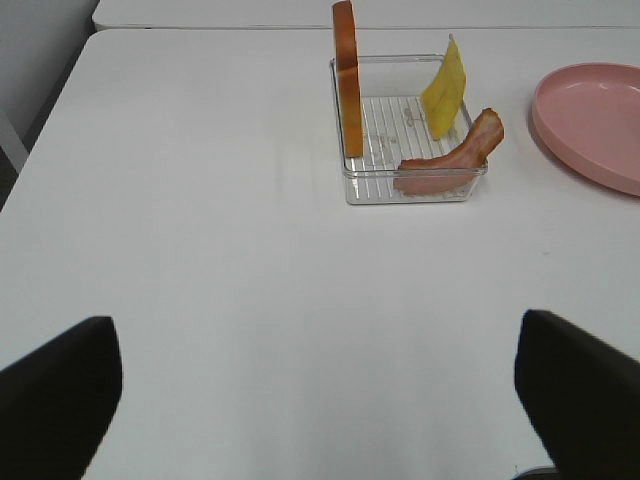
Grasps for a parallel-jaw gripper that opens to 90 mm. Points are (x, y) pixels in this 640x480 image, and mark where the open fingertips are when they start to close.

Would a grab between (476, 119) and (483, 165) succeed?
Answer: No

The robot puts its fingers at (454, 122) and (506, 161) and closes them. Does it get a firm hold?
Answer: No

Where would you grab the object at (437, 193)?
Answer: [[406, 158], [417, 202]]

